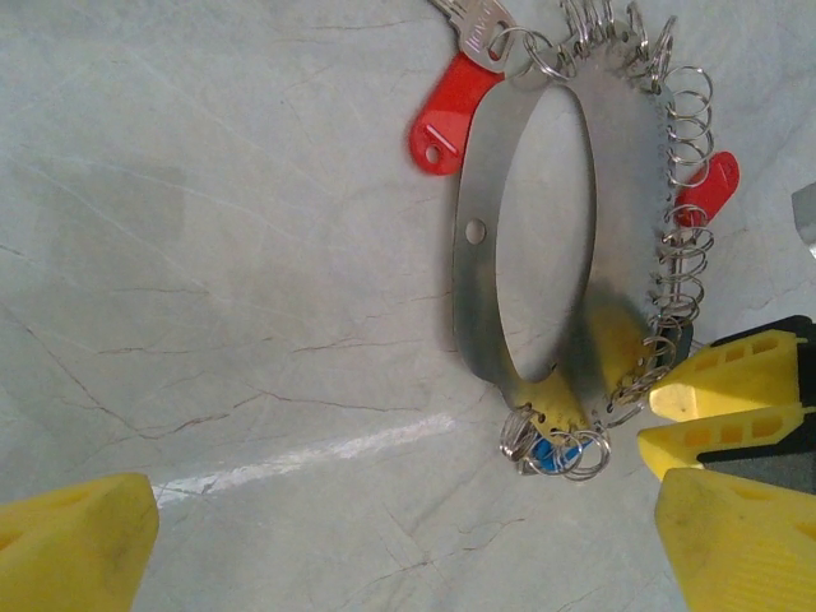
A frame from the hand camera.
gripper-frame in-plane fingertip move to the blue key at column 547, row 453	right 2.5 in; down 3.2 in
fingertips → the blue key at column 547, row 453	5.6 in
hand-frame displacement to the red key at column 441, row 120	right 0.5 in; up 2.2 in; forward 4.3 in
